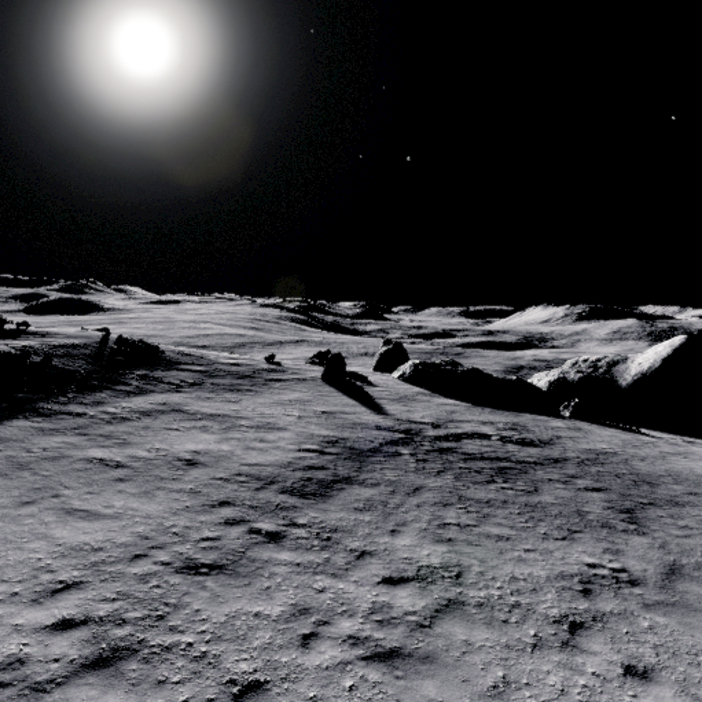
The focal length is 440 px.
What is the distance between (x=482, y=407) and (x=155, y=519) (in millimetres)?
19547

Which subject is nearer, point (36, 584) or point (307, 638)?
point (307, 638)

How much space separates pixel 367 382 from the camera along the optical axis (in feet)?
95.0

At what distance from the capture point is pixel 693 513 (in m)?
13.5

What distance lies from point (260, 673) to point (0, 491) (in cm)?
924

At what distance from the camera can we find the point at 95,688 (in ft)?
19.0

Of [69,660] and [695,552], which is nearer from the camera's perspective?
[69,660]

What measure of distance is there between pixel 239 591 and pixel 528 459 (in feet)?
40.7

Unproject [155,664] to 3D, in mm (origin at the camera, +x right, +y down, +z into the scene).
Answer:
(-2913, 4683, 6300)

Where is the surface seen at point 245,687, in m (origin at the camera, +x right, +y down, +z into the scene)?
(-1.52, 4.81, 6.09)

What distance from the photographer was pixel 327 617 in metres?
7.66

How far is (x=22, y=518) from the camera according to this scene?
9850 mm

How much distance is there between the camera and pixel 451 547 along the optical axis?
1040cm

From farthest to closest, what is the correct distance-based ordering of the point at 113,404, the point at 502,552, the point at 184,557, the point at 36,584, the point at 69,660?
the point at 113,404, the point at 502,552, the point at 184,557, the point at 36,584, the point at 69,660

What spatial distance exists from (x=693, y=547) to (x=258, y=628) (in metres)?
10.9

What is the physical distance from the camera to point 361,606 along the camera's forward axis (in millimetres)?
8036

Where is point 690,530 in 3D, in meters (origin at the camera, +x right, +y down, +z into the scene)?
(9.09, 4.91, 12.32)

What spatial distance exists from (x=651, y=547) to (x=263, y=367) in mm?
23350

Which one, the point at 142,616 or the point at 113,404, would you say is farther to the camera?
the point at 113,404

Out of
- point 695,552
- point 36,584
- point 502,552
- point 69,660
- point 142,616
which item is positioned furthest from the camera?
point 695,552

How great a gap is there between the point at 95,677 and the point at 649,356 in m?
35.4

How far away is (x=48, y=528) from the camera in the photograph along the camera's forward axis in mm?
9561

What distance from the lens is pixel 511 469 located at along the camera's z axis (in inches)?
622
